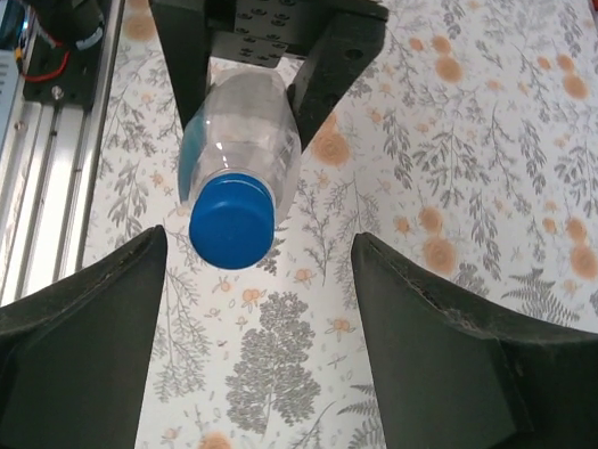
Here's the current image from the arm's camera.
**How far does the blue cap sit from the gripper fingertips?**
0.5 in

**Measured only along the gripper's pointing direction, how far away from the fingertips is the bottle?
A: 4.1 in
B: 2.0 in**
B: 2.0 in

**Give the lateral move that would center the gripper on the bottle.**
Left 0.3 in

